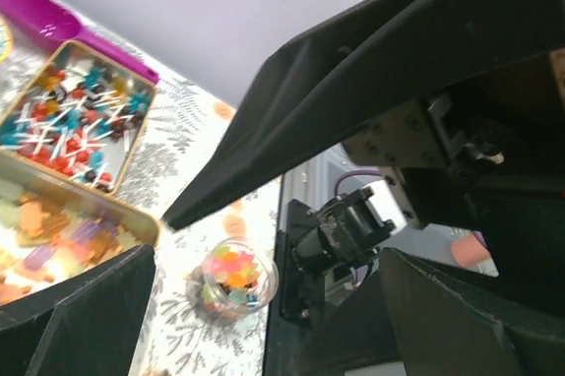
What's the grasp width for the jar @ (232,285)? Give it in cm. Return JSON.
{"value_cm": 9.8}

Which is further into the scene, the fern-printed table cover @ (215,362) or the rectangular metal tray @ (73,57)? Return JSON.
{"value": "rectangular metal tray"}

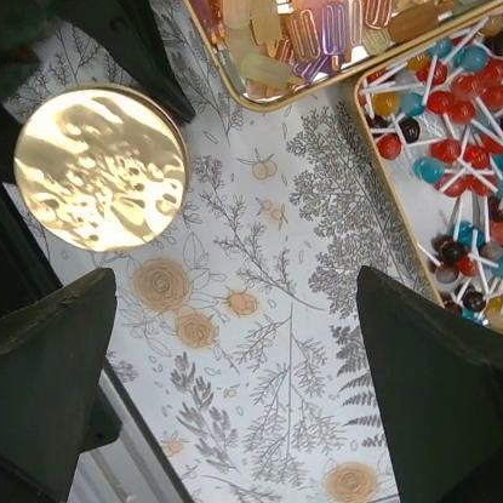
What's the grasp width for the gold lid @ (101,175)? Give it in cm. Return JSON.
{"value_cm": 8.2}

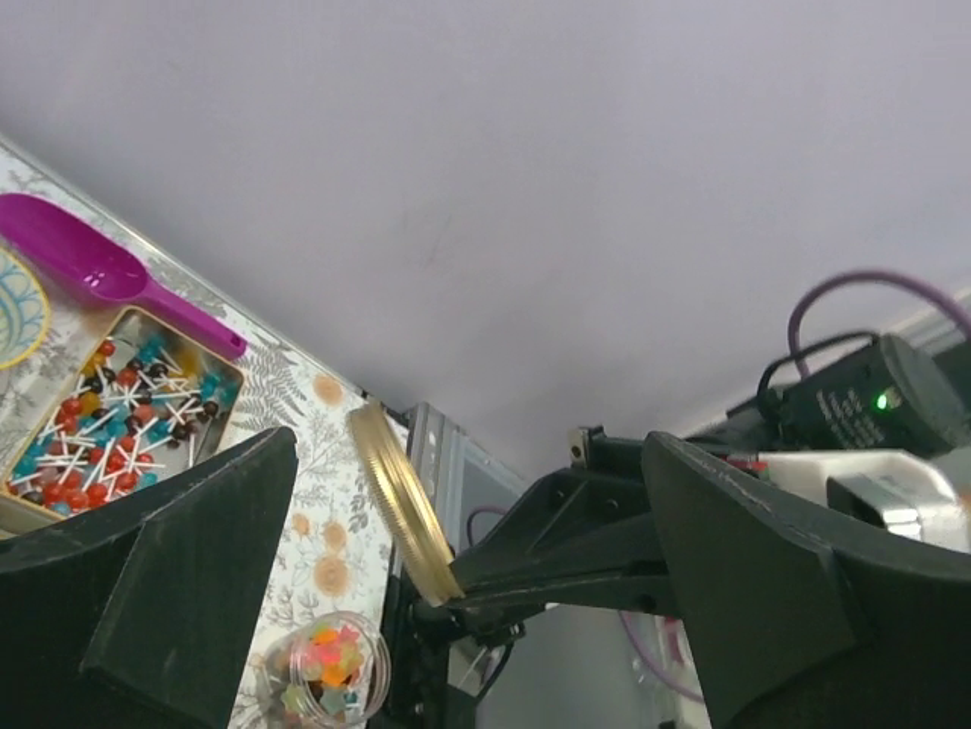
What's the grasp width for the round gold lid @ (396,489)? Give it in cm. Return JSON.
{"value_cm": 1.5}

